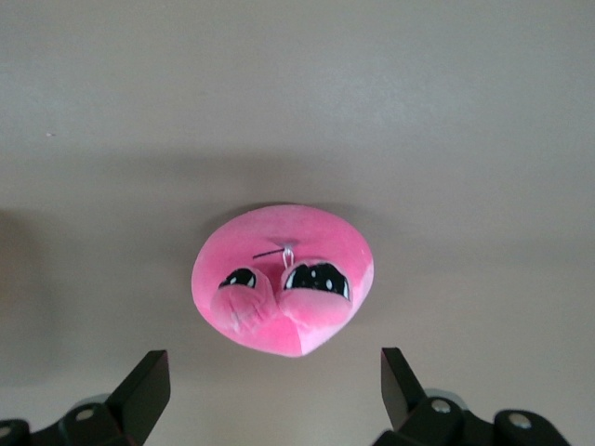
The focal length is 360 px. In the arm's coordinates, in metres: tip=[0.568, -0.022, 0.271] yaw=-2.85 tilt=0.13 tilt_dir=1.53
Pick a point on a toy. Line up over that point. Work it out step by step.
Toy: at (284, 273)
Going straight down, the gripper lands at: (291, 259)
Error right in the picture ≈ -0.005 m
Error up in the picture ≈ -0.008 m
Picture right, in the arm's axes = (cos(yaw), sin(yaw)) = (cos(-2.85), sin(-2.85)) = (-0.958, -0.287)
Picture up, in the arm's axes = (-sin(yaw), cos(yaw)) = (0.287, -0.958)
Move = error right × picture right + error up × picture up = -0.005 × (-0.958, -0.287) + (-0.008) × (0.287, -0.958) = (0.002, 0.009) m
Goal = tip + move = (0.568, -0.022) + (0.002, 0.009) = (0.570, -0.013) m
Distance to move = √(0.002² + 0.009²) = 0.009 m
Lined up before moving (within 0.02 m)? 0.009 < 0.02, so yes
